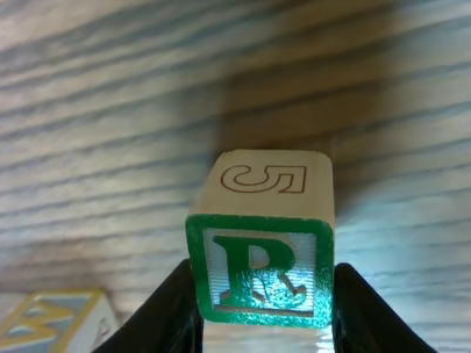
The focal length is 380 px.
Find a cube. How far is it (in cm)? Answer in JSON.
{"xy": [262, 217], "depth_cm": 7.5}
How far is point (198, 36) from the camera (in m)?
0.091
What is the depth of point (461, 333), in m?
0.119
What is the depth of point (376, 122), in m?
0.094
